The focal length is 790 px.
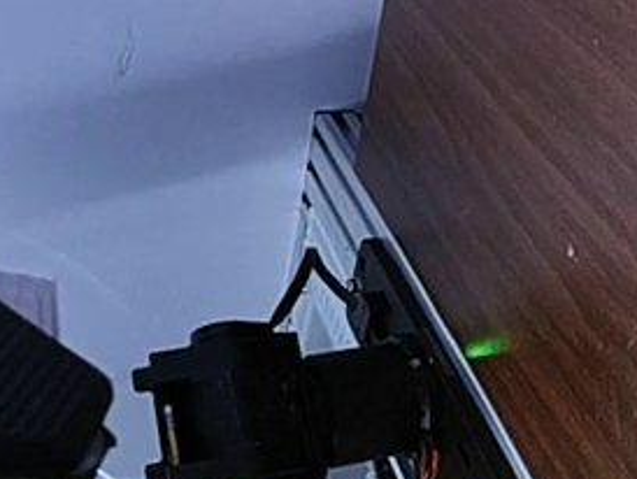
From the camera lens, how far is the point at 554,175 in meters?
0.312

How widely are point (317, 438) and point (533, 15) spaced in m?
0.222

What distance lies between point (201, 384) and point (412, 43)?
20.9 centimetres

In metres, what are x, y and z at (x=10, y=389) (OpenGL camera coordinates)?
(-0.032, -0.016, -0.078)

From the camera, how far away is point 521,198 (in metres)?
0.336

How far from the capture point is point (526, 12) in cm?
31.3

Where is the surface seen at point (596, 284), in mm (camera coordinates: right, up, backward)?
(107, -18, -293)

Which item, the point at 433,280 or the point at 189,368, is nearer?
the point at 189,368

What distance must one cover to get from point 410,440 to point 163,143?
0.875 ft

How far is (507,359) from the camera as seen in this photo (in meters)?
0.358

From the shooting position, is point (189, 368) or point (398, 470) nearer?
point (189, 368)

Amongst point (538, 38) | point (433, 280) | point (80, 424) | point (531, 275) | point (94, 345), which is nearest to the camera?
point (80, 424)

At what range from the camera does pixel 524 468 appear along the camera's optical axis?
0.349 meters

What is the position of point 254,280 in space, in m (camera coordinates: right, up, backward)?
(-0.053, -0.034, -0.654)

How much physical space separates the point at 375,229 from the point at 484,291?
0.128m

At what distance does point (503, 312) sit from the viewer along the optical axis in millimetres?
360

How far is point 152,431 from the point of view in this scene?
0.379 m

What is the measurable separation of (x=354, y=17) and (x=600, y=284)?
291 mm

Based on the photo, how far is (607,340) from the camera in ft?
0.945

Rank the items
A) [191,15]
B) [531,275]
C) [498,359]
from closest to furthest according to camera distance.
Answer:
[531,275] → [498,359] → [191,15]

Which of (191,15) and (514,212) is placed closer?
(514,212)

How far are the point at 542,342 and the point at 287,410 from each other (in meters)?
0.123

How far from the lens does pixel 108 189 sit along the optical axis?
1.804 feet
